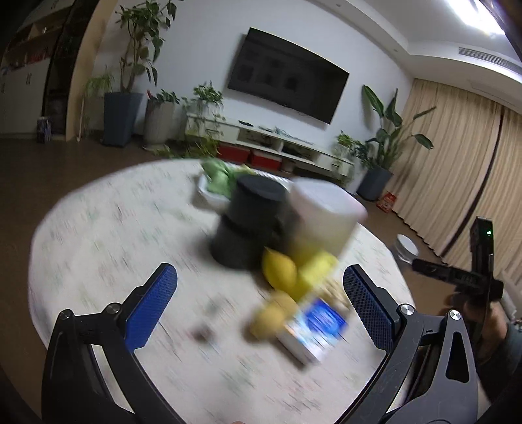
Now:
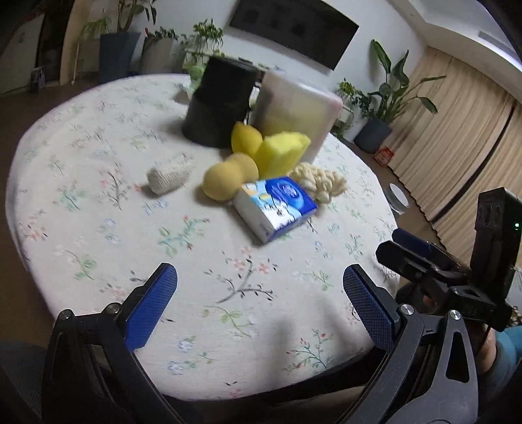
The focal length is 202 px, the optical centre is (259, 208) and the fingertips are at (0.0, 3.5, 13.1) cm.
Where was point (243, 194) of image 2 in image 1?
[287, 333]
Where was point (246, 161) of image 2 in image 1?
[287, 303]
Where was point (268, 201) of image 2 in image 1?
[308, 336]
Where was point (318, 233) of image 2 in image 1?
[348, 342]
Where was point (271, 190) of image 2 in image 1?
[310, 324]
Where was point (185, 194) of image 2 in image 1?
[235, 336]
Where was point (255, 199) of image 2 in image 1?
[298, 337]
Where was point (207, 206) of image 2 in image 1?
[256, 344]
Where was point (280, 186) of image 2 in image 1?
[317, 317]
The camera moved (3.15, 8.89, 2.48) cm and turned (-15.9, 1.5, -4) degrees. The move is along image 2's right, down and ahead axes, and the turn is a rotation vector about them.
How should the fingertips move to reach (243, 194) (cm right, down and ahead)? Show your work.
Match in image 1: (287, 333)
Lens distortion: too large to triangulate
Depth by eye ≈ 17.7 cm
Right of the camera = (x − centre x) × depth / focal length = (243 − 259) × 17.7 / 202 = -1.4 cm
Down from the camera = (y − centre y) × depth / focal length = (194 − 208) × 17.7 / 202 = -1.2 cm
Offset = (right, down, depth) − fingertips = (-1.4, -1.2, 17.7) − (0.0, 3.5, 13.1) = (-1.4, -4.7, 4.6) cm
Is that point where the fingertips would close? no
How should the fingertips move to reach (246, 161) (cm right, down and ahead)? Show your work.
Match in image 1: (287, 303)
Lens distortion: too large to triangulate
Depth by eye ≈ 19.3 cm
Right of the camera = (x − centre x) × depth / focal length = (246 − 259) × 19.3 / 202 = -1.2 cm
Down from the camera = (y − centre y) × depth / focal length = (161 − 208) × 19.3 / 202 = -4.5 cm
Offset = (right, down, depth) − fingertips = (-1.2, -4.5, 19.3) − (0.0, 3.5, 13.1) = (-1.2, -8.0, 6.2) cm
Is that point where the fingertips would close? no
